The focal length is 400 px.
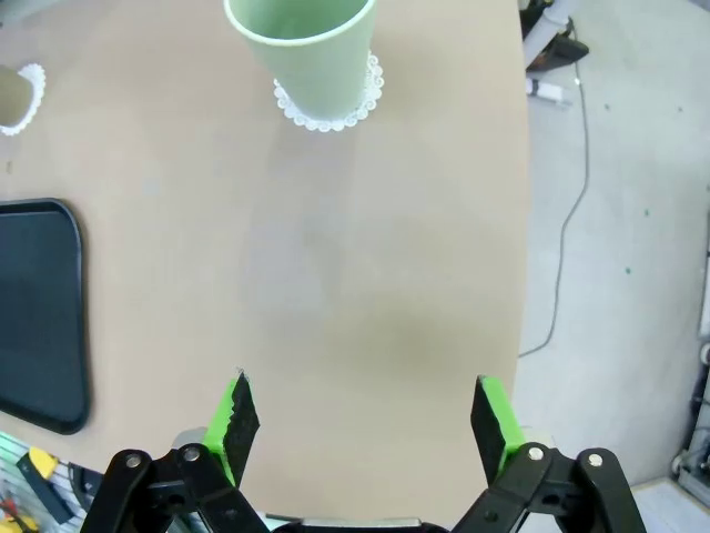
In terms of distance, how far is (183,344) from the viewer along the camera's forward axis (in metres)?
0.355

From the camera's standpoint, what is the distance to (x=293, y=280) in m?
0.348

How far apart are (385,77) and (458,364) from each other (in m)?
0.269

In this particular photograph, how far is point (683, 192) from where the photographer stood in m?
1.068

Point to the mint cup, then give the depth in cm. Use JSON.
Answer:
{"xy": [305, 46], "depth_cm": 18.1}

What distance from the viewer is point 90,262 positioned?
13.84 inches

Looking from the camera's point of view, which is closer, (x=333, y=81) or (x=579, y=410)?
(x=333, y=81)

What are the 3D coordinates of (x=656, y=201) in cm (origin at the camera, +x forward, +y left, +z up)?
(107.3, -100.2, 27.0)

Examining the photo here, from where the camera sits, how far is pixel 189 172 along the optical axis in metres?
0.344

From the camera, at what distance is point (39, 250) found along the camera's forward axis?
34.7cm

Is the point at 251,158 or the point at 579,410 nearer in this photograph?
the point at 251,158

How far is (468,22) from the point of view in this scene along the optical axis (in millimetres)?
328

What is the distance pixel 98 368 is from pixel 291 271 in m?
0.239

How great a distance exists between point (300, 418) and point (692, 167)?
1.559 metres

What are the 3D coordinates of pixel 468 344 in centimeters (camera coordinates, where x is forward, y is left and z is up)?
(34.9, -9.9, -5.6)

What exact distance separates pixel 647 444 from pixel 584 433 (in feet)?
1.084

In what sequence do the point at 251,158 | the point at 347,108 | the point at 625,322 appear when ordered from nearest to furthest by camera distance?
1. the point at 347,108
2. the point at 251,158
3. the point at 625,322

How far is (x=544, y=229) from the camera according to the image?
108.6 centimetres
